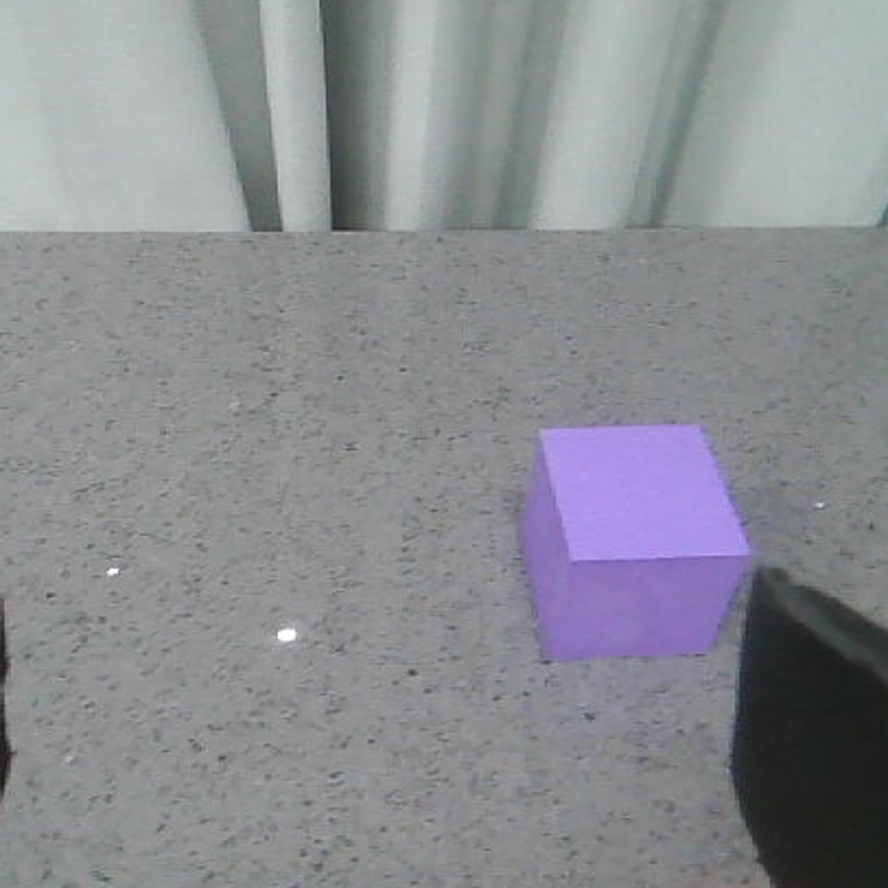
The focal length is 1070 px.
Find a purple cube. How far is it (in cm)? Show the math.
Location: (637, 552)
Edges: (630, 427), (640, 654)
Span in pixels = √((640 - 630)² + (654 - 427)²) = 227 px
Actual span ≈ 8.2 cm
Distance from the camera = focal length × actual span / span in pixels = 1070 × 8.2 / 227 = 38.7 cm
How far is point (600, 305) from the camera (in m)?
0.541
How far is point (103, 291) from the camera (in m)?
0.540
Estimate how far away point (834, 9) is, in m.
0.520
